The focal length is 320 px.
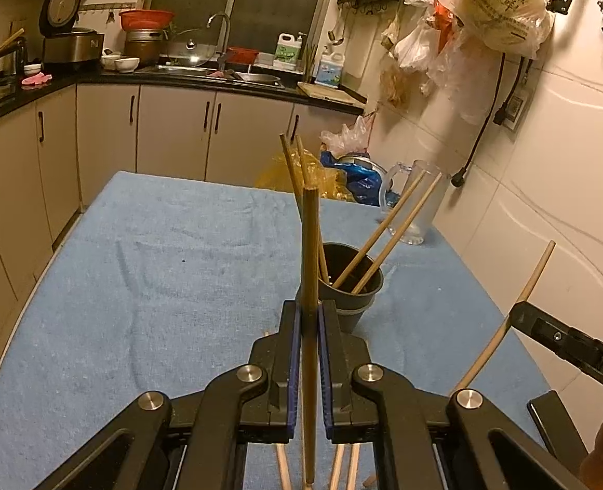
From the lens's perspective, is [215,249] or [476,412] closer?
[476,412]

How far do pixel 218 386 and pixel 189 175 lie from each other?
5.137 ft

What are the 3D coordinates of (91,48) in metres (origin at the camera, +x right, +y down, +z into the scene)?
(-0.992, -0.891, 1.040)

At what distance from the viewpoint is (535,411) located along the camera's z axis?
298 millimetres

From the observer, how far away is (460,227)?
78.3cm

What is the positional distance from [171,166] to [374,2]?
1330 millimetres

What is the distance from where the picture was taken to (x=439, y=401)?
0.233 ft

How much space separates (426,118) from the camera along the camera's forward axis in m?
0.946

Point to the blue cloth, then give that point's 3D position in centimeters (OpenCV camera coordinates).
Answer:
(130, 297), at (-20.1, 6.4, 33.6)

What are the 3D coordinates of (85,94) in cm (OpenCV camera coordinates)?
(-102.1, -68.4, 113.1)

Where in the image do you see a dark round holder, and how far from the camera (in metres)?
(353, 291), 0.319 metres

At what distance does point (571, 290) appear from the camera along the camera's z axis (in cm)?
44.3

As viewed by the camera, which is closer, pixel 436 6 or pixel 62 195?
pixel 436 6

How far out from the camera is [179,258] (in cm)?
41.5

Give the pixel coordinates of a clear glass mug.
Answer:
(407, 205)

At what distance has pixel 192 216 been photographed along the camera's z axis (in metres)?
0.499

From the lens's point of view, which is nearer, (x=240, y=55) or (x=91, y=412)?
(x=91, y=412)

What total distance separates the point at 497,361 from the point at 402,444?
0.441 m

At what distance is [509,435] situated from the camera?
0.052 meters

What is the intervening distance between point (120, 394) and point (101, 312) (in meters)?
0.107
